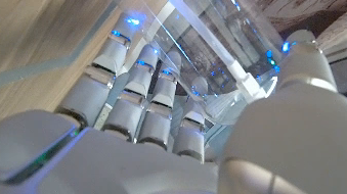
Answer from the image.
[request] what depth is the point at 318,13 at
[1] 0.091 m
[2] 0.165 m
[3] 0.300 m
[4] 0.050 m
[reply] [3]
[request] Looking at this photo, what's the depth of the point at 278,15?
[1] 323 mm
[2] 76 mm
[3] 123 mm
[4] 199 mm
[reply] [1]
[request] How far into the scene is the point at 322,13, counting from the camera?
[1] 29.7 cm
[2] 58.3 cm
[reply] [1]
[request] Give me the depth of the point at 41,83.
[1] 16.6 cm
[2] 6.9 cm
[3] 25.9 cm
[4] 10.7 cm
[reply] [3]
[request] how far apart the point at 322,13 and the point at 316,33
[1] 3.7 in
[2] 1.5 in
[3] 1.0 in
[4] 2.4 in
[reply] [3]
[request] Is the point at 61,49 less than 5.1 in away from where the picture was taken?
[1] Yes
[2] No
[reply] [2]
